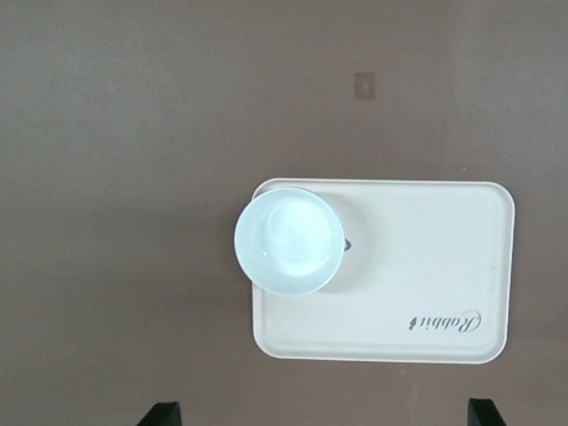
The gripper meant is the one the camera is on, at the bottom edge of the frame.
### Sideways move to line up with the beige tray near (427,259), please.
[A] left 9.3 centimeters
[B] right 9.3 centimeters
B

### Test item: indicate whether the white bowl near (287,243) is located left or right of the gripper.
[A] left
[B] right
A

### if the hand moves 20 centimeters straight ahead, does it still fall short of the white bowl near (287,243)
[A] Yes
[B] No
A

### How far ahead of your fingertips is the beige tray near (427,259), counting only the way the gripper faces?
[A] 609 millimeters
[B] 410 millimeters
B

